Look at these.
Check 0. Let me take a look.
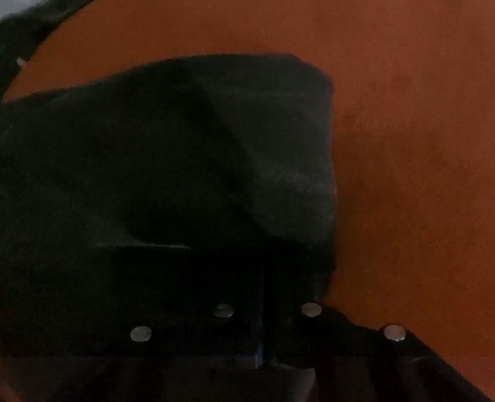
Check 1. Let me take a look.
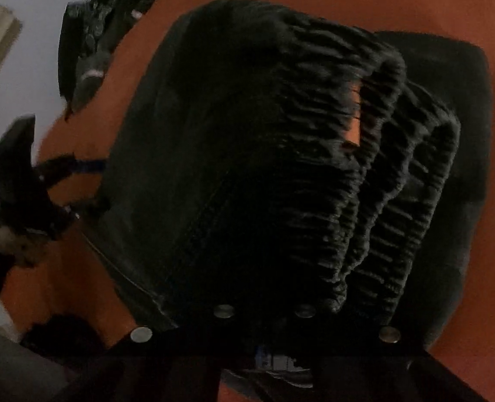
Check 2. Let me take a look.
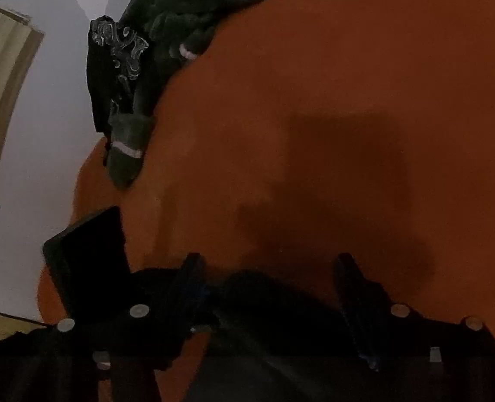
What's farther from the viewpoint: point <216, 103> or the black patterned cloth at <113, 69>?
The black patterned cloth at <113, 69>.
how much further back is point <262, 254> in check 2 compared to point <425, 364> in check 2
15.5 centimeters.
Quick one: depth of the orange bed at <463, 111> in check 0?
10.4 centimeters.
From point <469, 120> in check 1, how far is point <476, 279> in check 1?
9.2 centimeters.
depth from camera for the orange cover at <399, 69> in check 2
16.2 centimeters.
